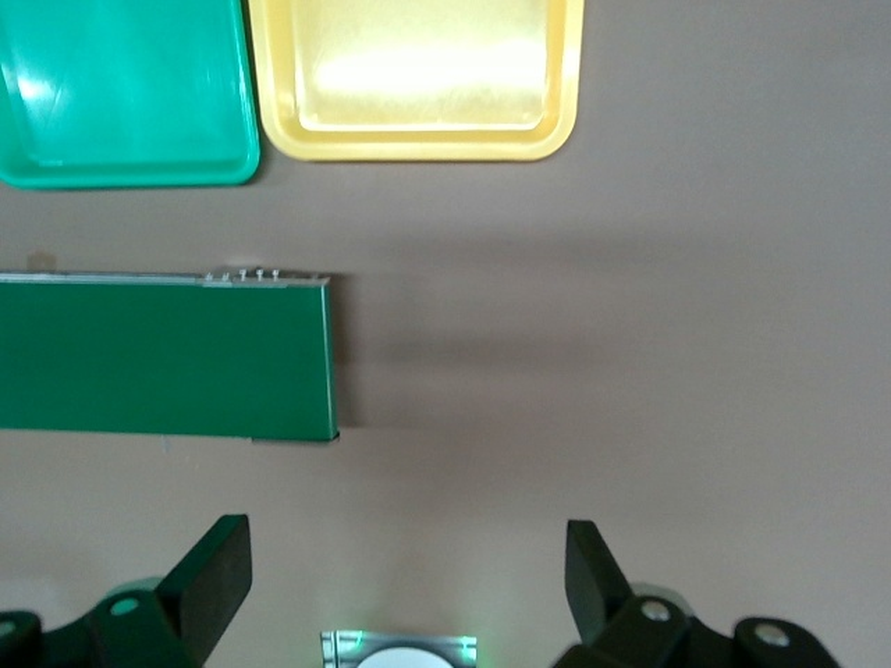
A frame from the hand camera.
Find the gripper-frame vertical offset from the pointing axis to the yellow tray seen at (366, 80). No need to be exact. up: 10 inches
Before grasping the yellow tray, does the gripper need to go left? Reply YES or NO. YES
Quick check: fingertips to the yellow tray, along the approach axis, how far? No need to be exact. 13 inches
